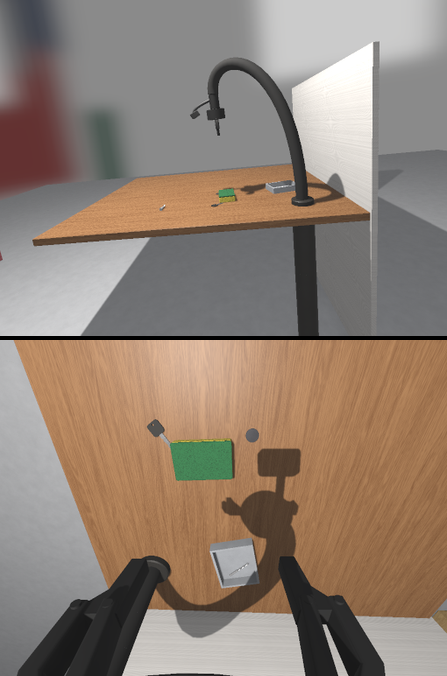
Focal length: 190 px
Operator: Tell me if the coin at (252, 435) is beyond 30 inches from the camera. Answer in JSON.
Robot: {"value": false}
Operator: Tell me if the tray at (235, 563) is beyond 30 inches from the camera. Answer in JSON.
Robot: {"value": false}
Operator: Tell me if the key at (158, 430) is beyond 30 inches from the camera. Answer in JSON.
Robot: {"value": false}
Operator: Tell me if the sponge at (202, 459) is beyond 7 inches from the camera. Answer in JSON.
Robot: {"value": true}
Operator: Tell me if the spot at pixel (391, 601) is beyond 9.7 inches from the camera. Answer in JSON.
Robot: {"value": true}
